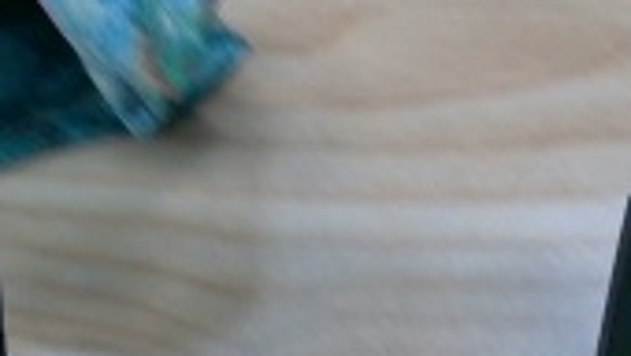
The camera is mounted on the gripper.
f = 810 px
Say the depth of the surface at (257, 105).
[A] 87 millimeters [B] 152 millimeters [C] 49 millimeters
B

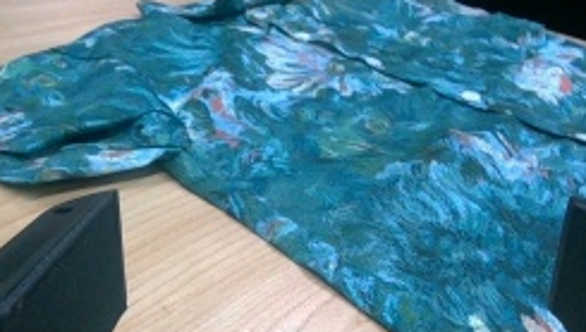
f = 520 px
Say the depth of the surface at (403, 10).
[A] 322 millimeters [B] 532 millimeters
B

